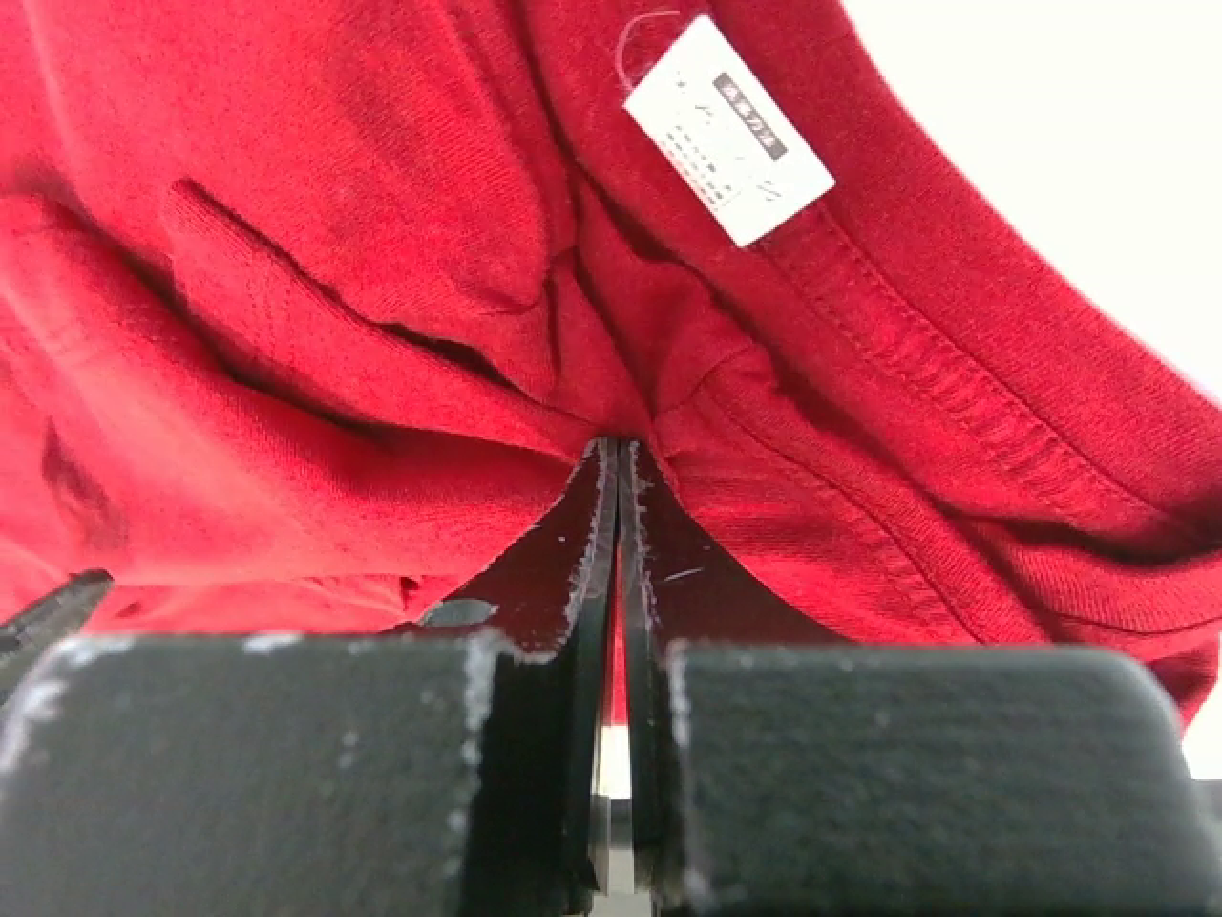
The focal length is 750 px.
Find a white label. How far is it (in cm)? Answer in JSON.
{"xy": [730, 130], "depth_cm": 10.4}
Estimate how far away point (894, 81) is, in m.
0.101
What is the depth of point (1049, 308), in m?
0.118
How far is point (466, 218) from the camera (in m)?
0.127
